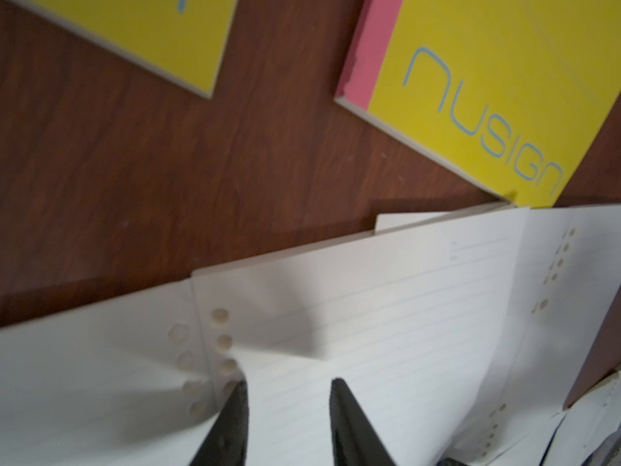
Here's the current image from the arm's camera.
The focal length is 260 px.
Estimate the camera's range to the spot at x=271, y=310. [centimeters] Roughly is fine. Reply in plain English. The spot at x=271, y=310 sits 9 centimeters from the camera.
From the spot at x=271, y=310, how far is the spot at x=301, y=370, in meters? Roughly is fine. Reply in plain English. Between the spot at x=271, y=310 and the spot at x=301, y=370, the distance is 0.03 meters.
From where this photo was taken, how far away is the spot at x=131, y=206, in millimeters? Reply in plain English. Measured from the camera, the spot at x=131, y=206 is 65 millimeters away.
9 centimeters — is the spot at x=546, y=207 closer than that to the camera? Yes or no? No.
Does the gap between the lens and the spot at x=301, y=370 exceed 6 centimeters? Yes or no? Yes.
